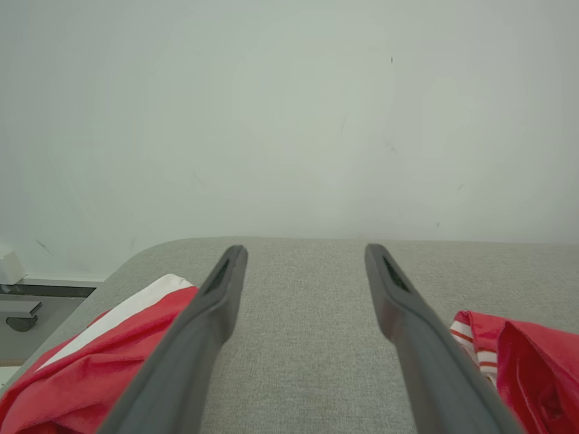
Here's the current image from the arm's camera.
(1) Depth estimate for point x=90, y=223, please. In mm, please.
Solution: It's 759 millimeters away.
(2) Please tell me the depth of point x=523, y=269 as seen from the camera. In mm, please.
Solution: Depth: 336 millimeters.
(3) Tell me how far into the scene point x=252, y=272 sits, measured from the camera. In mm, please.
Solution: That's 357 millimeters.
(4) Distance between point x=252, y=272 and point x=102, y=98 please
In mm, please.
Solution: I'd say 540 millimeters.
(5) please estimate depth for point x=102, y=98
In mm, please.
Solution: Around 629 millimeters.
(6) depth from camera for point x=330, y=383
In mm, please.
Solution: About 216 millimeters from the camera.
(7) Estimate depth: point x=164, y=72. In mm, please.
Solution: Depth: 598 millimeters.
